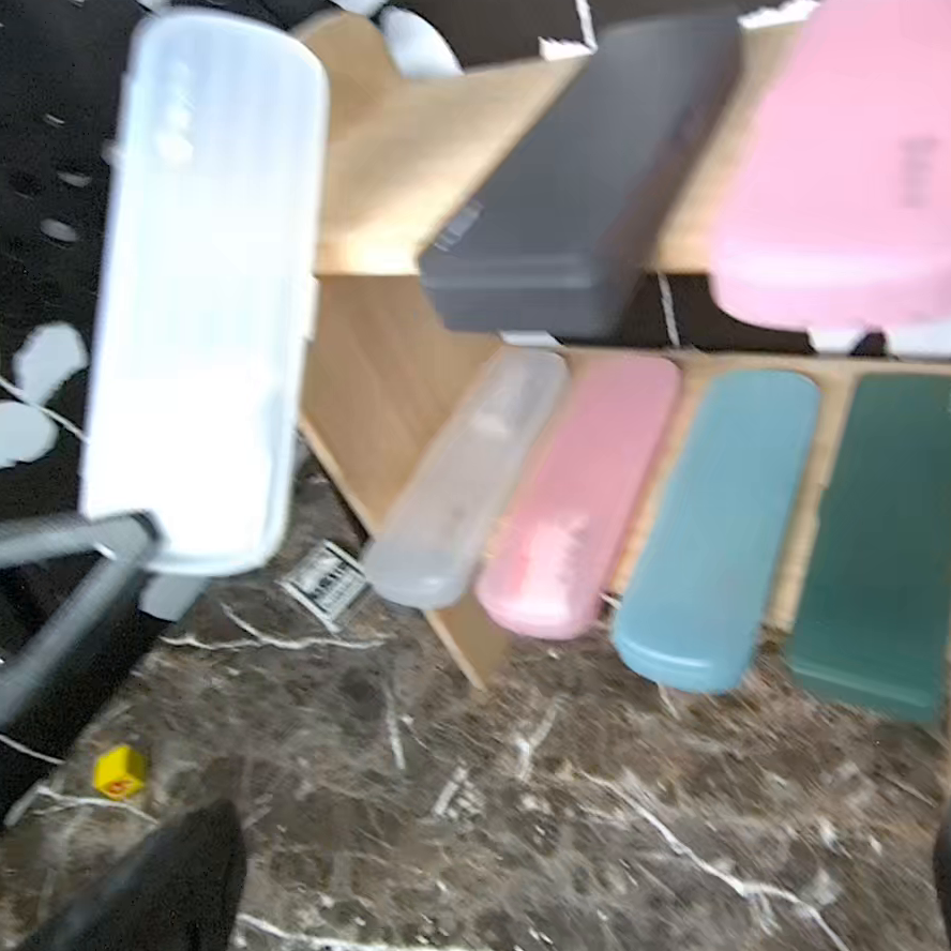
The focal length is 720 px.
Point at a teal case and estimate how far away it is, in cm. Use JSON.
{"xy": [685, 634], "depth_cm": 36.7}
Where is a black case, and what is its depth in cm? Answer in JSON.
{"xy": [542, 251], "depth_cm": 21.3}
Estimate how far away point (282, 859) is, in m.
0.588
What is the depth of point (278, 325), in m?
0.294
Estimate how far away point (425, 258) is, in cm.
22.9
